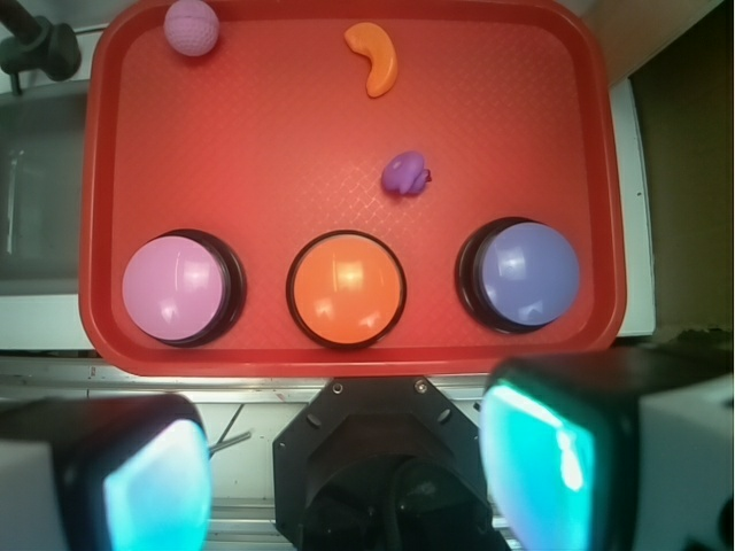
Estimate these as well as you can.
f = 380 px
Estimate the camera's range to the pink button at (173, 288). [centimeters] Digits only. 25
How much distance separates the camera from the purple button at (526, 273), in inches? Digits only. 10
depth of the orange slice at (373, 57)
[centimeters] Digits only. 29
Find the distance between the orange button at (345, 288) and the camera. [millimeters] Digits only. 250
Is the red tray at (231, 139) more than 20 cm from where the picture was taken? yep
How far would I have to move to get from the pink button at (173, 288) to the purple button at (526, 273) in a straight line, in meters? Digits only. 0.24
